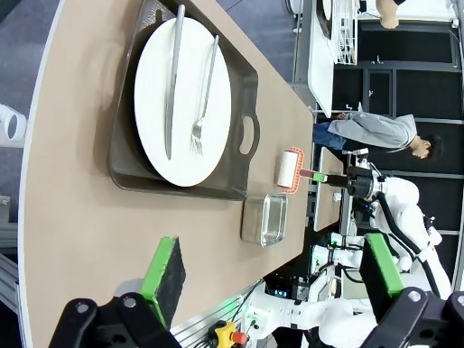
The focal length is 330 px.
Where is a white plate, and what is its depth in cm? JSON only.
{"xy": [188, 169], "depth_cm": 49.4}
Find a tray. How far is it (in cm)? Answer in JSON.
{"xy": [131, 170], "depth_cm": 40.0}
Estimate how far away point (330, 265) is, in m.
2.40
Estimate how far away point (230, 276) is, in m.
0.69
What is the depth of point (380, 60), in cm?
441.0
